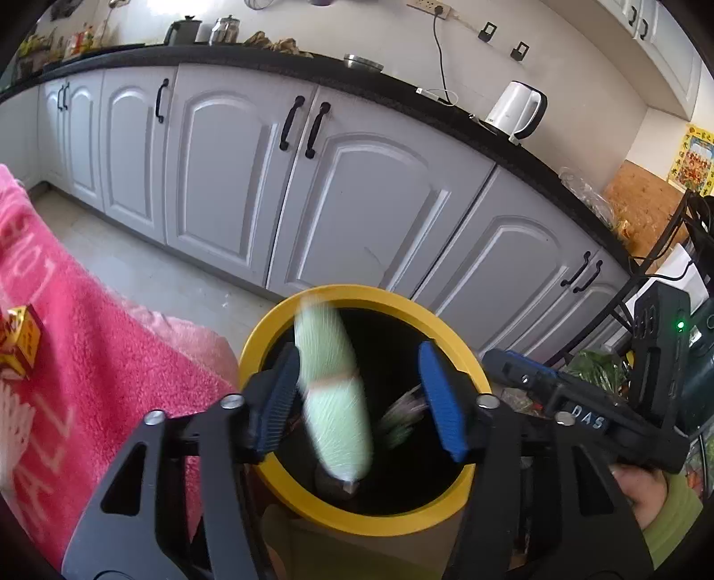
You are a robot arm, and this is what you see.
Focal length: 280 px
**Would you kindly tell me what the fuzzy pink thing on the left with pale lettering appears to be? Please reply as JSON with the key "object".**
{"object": "towel or blanket"}

**I want to know how far the point at <222, 79> is from the white cupboards at <357, 201>.**
43.7cm

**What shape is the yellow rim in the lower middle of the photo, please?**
Round, like a ring

**What's the distance from my viewpoint to the point at <276, 379>?**
9.3cm

**Check the photo: how much farther is the white cupboards at <357, 201> than the point at <286, 484>?**
43.5cm

**Kindly provide the distance between the point at <276, 379> and the point at <286, 484>.**
12.4cm

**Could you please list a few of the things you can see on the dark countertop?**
Electric kettle, metal bowl, dark jug, metal pot

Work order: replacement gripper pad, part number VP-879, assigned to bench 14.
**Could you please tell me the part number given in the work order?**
VP-879

